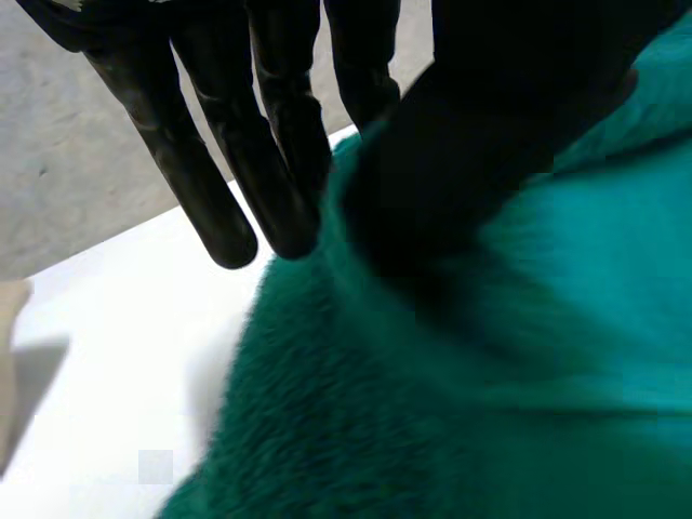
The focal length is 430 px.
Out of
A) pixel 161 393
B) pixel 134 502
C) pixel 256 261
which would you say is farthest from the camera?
pixel 256 261

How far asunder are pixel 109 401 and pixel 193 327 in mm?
52

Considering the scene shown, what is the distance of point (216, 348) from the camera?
198mm

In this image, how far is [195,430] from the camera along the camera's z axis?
153 millimetres

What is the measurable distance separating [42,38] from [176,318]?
416 mm

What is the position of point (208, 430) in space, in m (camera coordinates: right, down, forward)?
(-0.050, 0.060, 0.151)

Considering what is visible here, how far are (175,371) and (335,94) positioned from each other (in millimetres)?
537

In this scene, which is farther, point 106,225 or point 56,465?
point 106,225

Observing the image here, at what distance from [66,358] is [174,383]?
106mm

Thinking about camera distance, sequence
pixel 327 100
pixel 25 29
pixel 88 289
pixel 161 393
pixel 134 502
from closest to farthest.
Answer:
pixel 134 502, pixel 161 393, pixel 88 289, pixel 25 29, pixel 327 100

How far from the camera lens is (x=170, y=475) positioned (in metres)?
0.139

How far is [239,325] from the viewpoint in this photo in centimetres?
21.0

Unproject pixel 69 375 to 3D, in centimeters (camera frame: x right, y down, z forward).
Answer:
(-14.8, 6.0, 22.4)

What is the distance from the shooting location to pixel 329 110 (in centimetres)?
63.4

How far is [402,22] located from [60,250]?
58.3cm

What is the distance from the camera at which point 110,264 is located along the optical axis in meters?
0.409

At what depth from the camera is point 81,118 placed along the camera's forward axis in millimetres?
487

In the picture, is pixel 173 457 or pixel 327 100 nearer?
pixel 173 457

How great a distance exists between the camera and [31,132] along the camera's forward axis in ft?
1.536

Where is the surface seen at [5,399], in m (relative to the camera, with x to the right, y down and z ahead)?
(-0.145, 0.058, 0.179)

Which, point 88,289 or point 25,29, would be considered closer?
point 88,289

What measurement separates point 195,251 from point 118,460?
0.211 metres

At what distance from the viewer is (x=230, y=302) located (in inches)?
9.31
